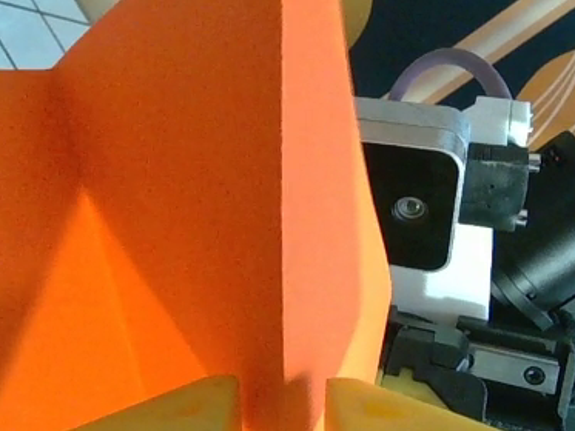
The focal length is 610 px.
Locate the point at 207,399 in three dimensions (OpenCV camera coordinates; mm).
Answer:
(-11, 25, 82)

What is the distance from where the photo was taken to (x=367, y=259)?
0.360 feet

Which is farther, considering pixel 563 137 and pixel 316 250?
pixel 563 137

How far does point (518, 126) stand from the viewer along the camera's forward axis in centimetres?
17.3

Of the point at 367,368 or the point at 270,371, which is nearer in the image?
the point at 270,371

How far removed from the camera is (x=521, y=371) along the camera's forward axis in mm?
183

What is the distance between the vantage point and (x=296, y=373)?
98mm

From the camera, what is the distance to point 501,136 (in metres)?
0.166

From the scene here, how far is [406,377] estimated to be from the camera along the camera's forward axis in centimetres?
16.2

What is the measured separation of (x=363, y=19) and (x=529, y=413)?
60.8cm

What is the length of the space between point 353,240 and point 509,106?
9.8 cm

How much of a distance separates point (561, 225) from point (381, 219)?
0.101 meters

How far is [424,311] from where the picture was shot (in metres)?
0.204

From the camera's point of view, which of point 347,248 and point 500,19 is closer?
point 347,248

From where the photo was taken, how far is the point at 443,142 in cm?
15.2

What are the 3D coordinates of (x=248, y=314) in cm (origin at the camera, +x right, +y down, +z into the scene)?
(-0.7, 1.7, 10.4)

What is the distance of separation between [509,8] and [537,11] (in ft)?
0.095

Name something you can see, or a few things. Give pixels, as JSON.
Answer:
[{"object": "paper", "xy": [167, 197]}]
